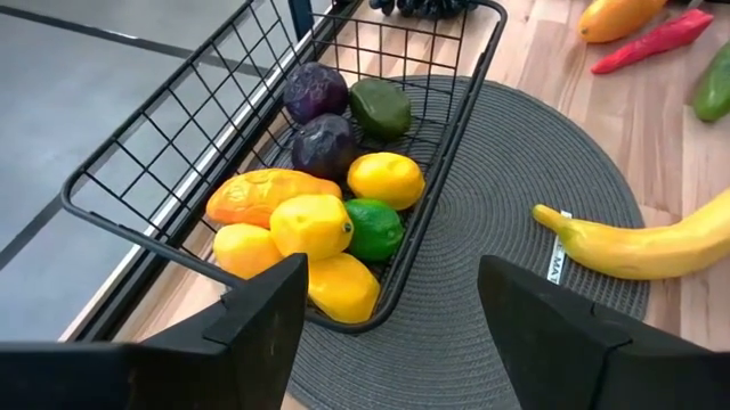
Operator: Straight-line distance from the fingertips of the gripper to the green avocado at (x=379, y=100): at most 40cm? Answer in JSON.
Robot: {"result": true}
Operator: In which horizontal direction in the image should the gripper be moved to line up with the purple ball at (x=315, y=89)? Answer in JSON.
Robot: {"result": "left"}
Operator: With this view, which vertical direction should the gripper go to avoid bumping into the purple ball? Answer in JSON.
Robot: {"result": "down"}
